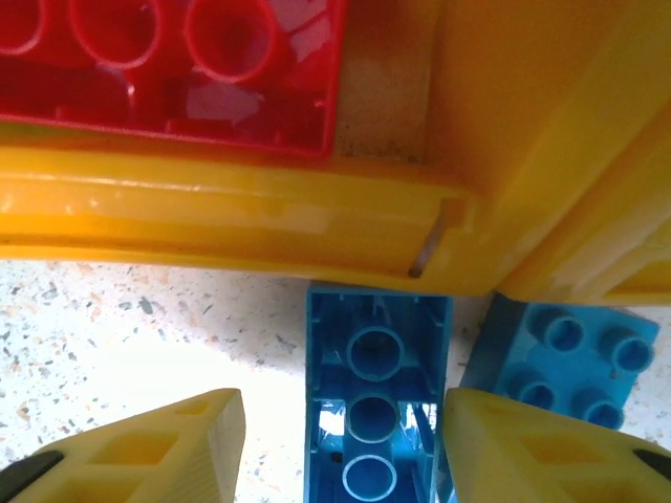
In the real scene, the upside-down blue lego located at 377,410 and point 226,169 are separated by 0.06 m, point to point.
In the real scene, point 347,154 and the upside-down red lego located at 169,53 are separated by 0.05 m, point to point.
In the real scene, point 607,258 and point 274,141 are separated by 0.06 m, point to point.
In the real scene, point 103,257 and point 361,263 are separated by 0.05 m, point to point.
Comparing the upside-down blue lego located at 377,410 and point 226,169, the smaller distance from the camera belongs to point 226,169.
